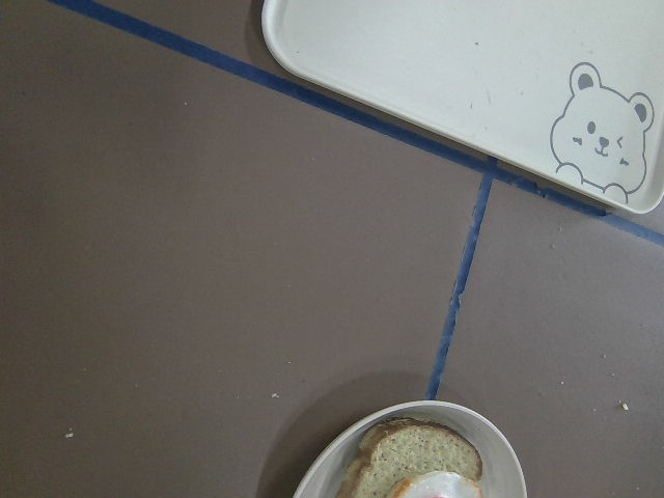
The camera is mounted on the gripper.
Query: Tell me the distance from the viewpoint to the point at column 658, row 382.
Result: It's about 46.4 cm away.
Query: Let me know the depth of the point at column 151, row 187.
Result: 29.9 cm.
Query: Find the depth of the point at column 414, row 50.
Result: The depth is 35.5 cm.
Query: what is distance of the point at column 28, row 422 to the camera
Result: That's 28.2 cm.
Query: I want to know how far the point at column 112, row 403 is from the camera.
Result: About 29.7 cm from the camera.
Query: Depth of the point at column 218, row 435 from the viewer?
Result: Somewhere near 32.0 cm.
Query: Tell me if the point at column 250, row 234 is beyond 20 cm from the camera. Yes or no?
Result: yes
